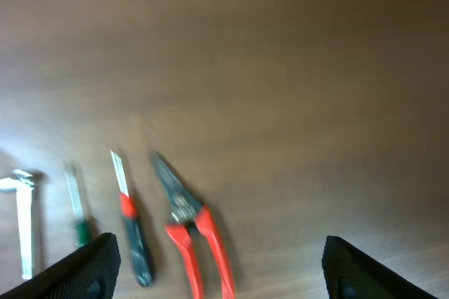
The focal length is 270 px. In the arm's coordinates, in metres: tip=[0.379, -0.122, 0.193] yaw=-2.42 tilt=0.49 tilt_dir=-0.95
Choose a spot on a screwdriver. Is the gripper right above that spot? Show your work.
Screwdriver: pixel (140, 254)
Going straight down, the gripper lands at: (211, 191)
Offset right in the image ~ -0.071 m
Offset up in the image ~ -0.064 m
Image right, in the arm's axes = (cos(yaw), sin(yaw)) = (cos(-2.42), sin(-2.42)) = (-0.751, -0.661)
Image up, in the arm's axes = (-sin(yaw), cos(yaw)) = (0.661, -0.751)
Move = offset right * image right + offset up * image up = -0.071 * (-0.751, -0.661) + (-0.064) * (0.661, -0.751) = (0.011, 0.095) m
Goal = tip + move = (0.379, -0.122) + (0.011, 0.095) = (0.390, -0.027) m
Distance to move = sqrt(0.011**2 + 0.095**2) = 0.096 m
Lined up (within 0.02 m)? 0.096 >= 0.02, so no
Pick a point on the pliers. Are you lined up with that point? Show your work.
Pliers: pixel (192, 219)
Going straight down, the gripper lands at: (211, 191)
Offset right in the image ~ -0.019 m
Offset up in the image ~ -0.030 m
Image right, in the arm's axes = (cos(yaw), sin(yaw)) = (cos(-2.42), sin(-2.42)) = (-0.751, -0.661)
Image up, in the arm's axes = (-sin(yaw), cos(yaw)) = (0.661, -0.751)
Move = offset right * image right + offset up * image up = -0.019 * (-0.751, -0.661) + (-0.030) * (0.661, -0.751) = (-0.006, 0.035) m
Goal = tip + move = (0.379, -0.122) + (-0.006, 0.035) = (0.373, -0.087) m
Distance to move = sqrt((-0.006)**2 + 0.035**2) = 0.036 m
Lined up (within 0.02 m)? 0.036 >= 0.02, so no
